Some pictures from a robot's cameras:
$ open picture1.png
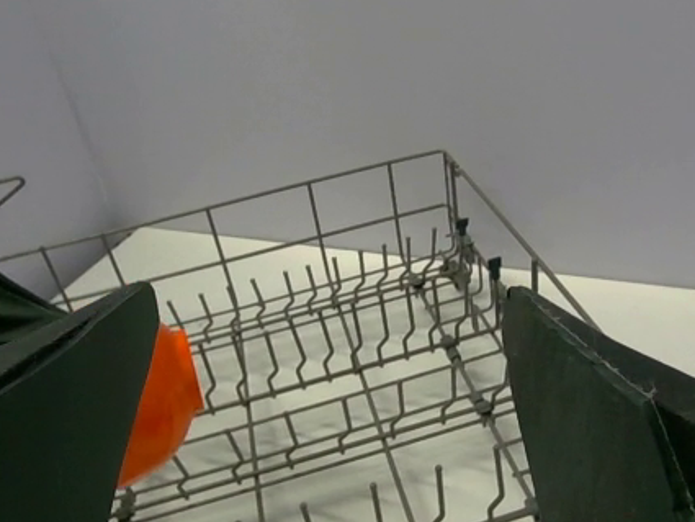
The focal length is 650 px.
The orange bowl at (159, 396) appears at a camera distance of 36.7cm.
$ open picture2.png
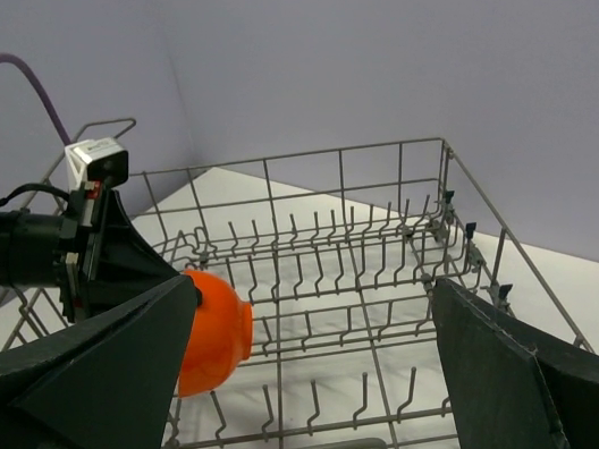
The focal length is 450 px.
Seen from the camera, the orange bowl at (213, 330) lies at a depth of 35.5cm.
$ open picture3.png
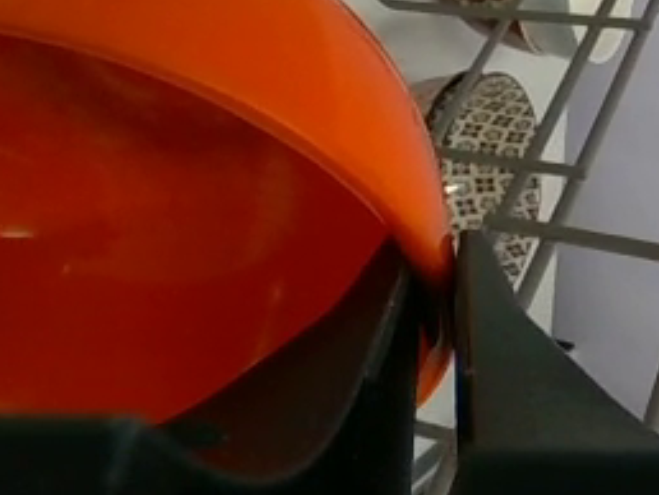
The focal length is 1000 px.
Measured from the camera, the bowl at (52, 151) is 19.4cm away.
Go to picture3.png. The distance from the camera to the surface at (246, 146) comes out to 19.0cm.
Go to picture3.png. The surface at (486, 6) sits 51.8cm from the camera.
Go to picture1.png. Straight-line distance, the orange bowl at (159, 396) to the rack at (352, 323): 36.1cm.
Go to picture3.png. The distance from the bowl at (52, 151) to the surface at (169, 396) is 5.0cm.
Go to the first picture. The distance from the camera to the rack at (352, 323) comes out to 71.0cm.
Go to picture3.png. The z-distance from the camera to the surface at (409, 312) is 10.9cm.
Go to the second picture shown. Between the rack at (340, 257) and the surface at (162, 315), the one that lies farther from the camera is the rack at (340, 257).
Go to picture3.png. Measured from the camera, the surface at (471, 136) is 49.9cm away.
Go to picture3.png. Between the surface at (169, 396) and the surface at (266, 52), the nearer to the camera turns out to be the surface at (266, 52).
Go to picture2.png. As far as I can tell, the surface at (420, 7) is 57.9cm from the camera.
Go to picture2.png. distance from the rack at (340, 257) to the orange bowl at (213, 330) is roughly 29.5cm
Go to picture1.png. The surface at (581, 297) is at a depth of 69.5cm.
